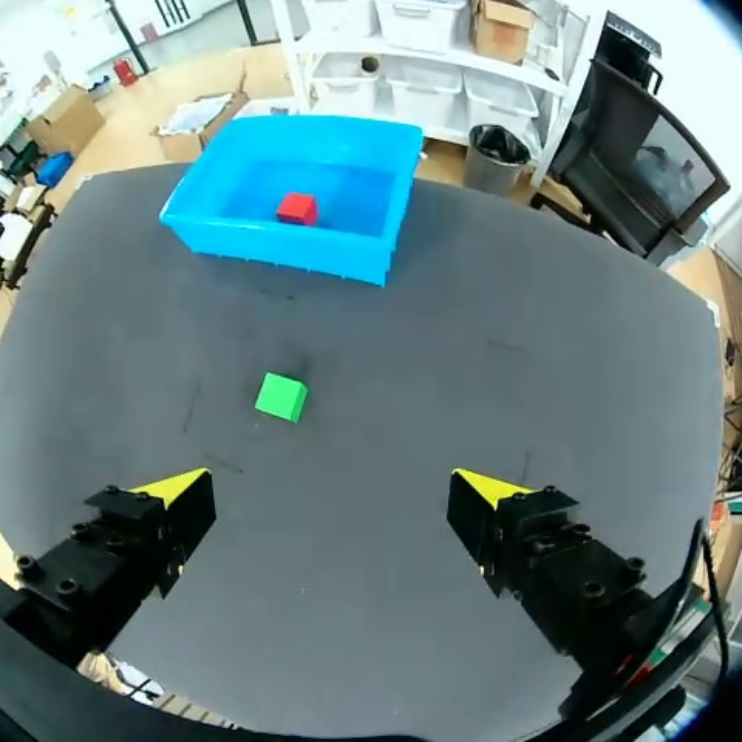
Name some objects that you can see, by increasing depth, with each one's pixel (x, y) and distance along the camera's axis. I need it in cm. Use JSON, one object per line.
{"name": "green cube", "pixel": [280, 396], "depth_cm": 24.3}
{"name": "red cube", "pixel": [300, 209], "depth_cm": 28.7}
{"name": "blue plastic bin", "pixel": [359, 172], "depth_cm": 33.1}
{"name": "black trash can", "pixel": [495, 159], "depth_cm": 95.4}
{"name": "cardboard box", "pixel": [176, 147], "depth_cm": 115.1}

